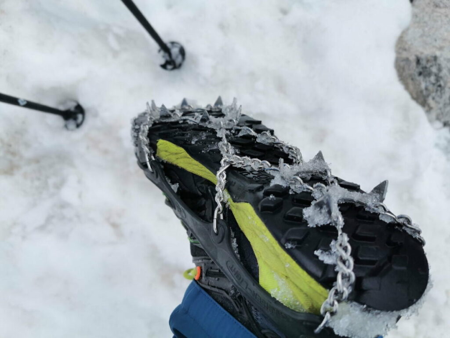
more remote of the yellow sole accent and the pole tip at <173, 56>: the pole tip
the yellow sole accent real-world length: 20.5 cm
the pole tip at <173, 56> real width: 4.8 cm
